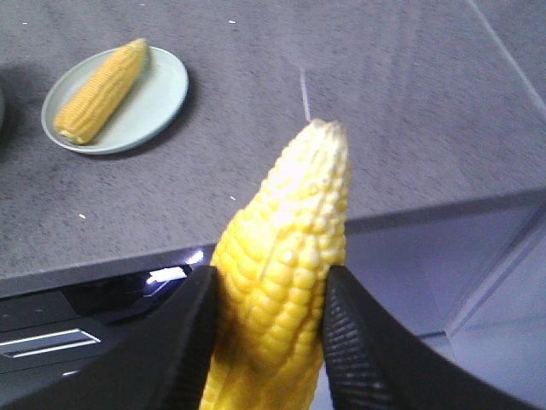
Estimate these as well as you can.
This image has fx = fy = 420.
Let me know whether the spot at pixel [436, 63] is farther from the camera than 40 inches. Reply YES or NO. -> NO
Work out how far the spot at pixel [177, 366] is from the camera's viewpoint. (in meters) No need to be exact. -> The camera is 0.08 meters from the spot at pixel [177, 366].
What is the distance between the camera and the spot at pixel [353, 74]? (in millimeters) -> Its depth is about 579 millimeters.
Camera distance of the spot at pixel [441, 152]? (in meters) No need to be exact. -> It's 0.50 meters away.
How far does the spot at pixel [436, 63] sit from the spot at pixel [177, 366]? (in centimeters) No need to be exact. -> Approximately 59 centimeters.
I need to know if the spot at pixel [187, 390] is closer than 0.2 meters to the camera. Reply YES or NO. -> YES
